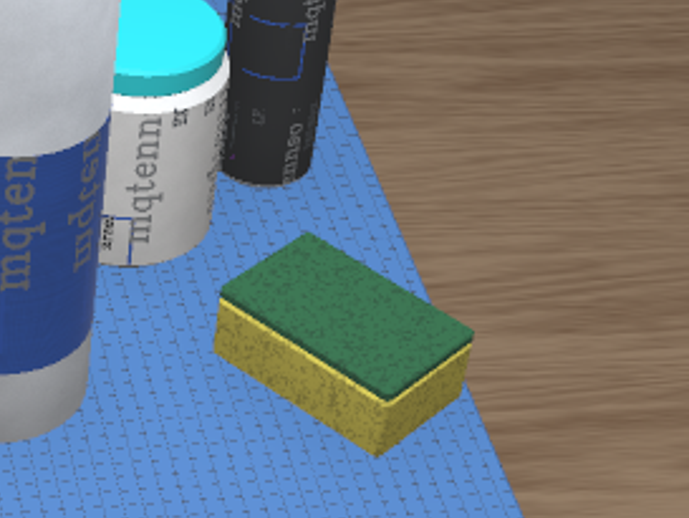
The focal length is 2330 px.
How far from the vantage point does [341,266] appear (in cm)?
108.4

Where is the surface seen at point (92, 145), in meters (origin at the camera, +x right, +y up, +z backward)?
(-0.103, 0.046, -0.945)

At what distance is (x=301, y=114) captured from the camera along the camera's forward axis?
3.828ft

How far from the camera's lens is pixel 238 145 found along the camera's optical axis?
1.175 meters

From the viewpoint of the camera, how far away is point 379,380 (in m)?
1.024

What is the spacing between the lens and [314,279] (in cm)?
107.4

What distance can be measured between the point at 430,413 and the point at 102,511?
0.536 feet

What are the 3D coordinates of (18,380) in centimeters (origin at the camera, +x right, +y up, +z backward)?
(-14.0, -5.2, -99.7)

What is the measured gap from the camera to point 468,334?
3.468 ft

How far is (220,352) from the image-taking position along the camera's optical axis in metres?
1.079

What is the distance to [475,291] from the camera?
8.309 ft

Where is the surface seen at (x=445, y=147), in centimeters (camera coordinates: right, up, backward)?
(11.8, 13.0, -274.1)

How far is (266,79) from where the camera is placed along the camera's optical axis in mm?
1147
